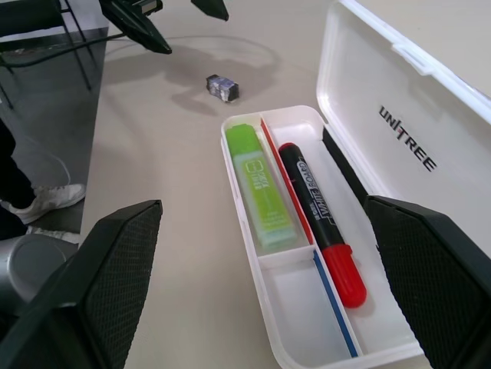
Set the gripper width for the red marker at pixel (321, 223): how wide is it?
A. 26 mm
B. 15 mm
B
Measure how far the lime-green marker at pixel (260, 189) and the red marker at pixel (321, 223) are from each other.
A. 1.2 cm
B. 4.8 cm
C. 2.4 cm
B
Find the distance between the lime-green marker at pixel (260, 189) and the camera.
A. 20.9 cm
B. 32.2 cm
A
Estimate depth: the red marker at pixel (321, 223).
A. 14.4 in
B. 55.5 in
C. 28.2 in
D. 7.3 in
D
